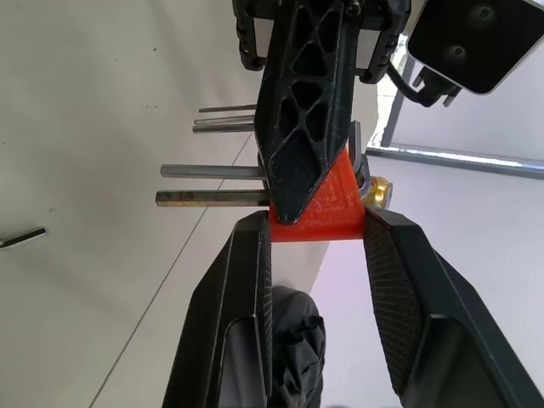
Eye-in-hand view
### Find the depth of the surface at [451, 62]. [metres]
about 0.138 m

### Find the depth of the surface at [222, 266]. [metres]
about 0.070 m

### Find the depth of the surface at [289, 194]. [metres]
about 0.090 m

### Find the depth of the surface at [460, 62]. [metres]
about 0.137 m

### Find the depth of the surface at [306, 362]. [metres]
about 0.414 m

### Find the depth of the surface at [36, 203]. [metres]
about 0.176 m

